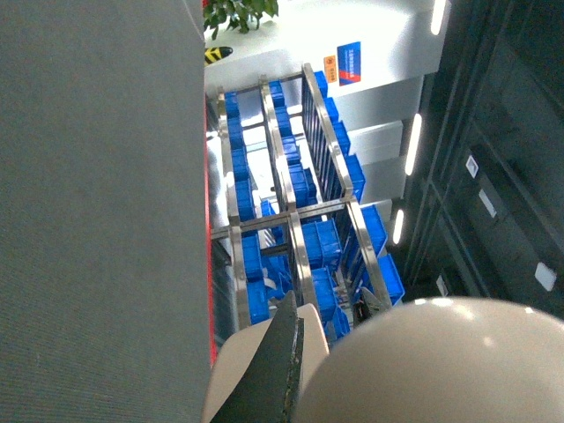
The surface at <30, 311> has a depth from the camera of 0.261 meters.
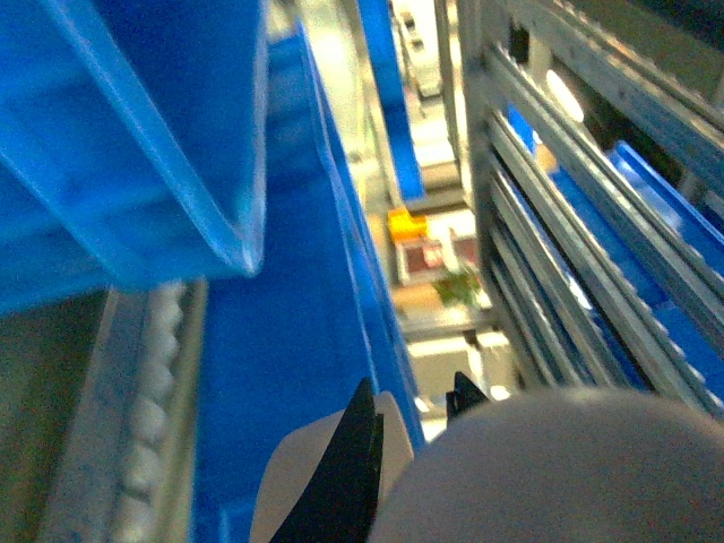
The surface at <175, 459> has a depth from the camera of 0.314 meters.
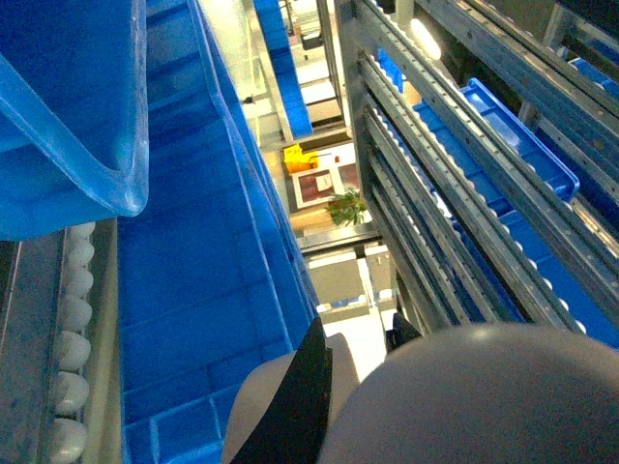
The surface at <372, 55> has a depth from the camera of 0.966 meters.
